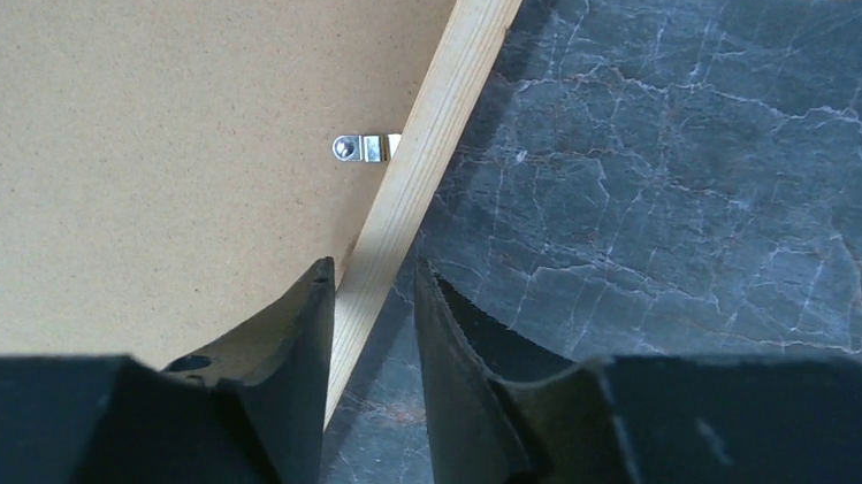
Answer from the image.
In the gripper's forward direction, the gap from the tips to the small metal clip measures 29 mm.
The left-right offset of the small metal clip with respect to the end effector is 6 mm left.
